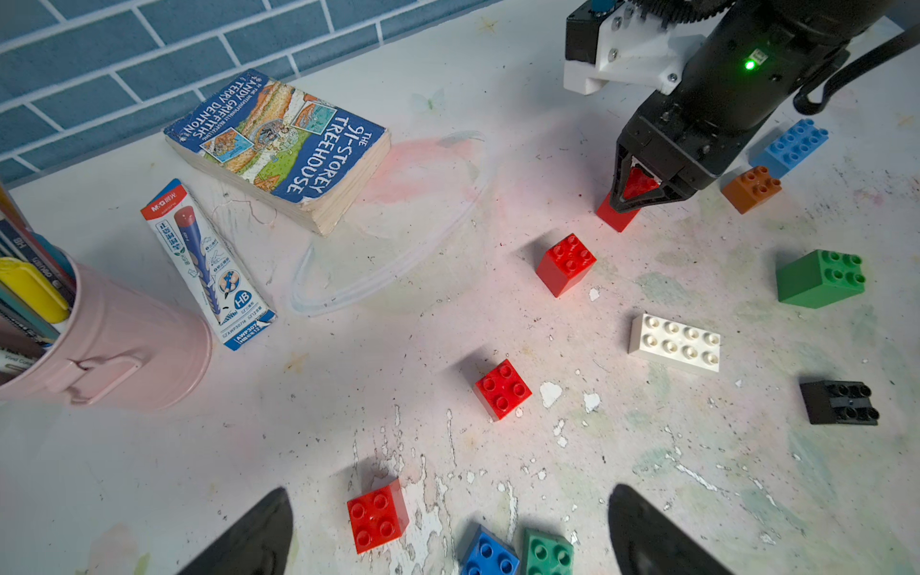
* **lateral move to align with the small red brick at (503,390) (centimetres; use signs: + is right):** +4
* **fingertips to the pencil box at (237,312) (centimetres):** 29
* **L/R offset from the gripper to the pink pen cup at (129,358) (centimetres; positive means right):** -22
* **jaw tips to the pink pen cup at (129,358) forward along the tool axis (centimetres):** 12
